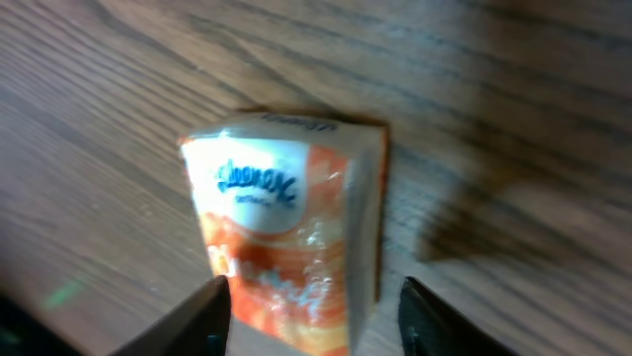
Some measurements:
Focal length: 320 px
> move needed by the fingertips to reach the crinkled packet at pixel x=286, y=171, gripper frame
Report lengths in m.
0.006 to the left, 0.040 up, 0.002 back
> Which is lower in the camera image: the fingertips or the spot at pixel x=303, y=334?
the spot at pixel x=303, y=334
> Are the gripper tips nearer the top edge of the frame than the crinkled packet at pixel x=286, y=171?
no
